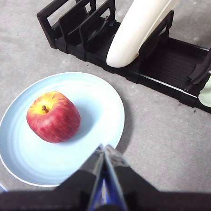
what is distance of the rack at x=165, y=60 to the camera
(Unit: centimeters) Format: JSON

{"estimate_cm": 38.2}

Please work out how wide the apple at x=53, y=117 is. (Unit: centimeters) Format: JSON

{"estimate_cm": 7.5}

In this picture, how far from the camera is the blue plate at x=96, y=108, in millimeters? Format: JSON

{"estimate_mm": 351}

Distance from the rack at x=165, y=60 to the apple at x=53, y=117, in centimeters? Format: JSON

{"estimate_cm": 23.1}

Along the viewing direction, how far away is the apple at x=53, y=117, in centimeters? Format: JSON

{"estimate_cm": 27.6}

